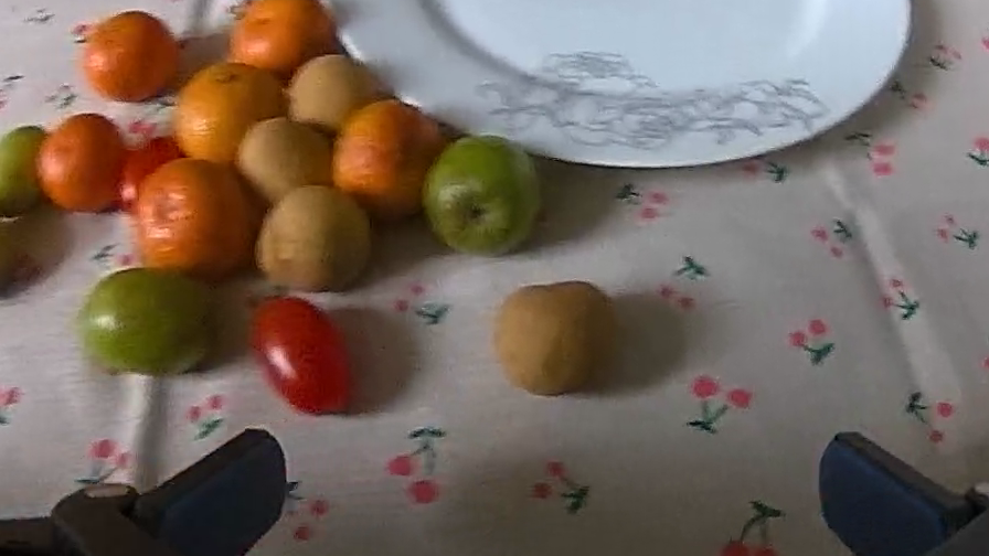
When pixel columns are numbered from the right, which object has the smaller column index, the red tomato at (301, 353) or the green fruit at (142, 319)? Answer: the red tomato
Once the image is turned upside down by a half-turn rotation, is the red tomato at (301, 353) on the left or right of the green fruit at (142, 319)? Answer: left
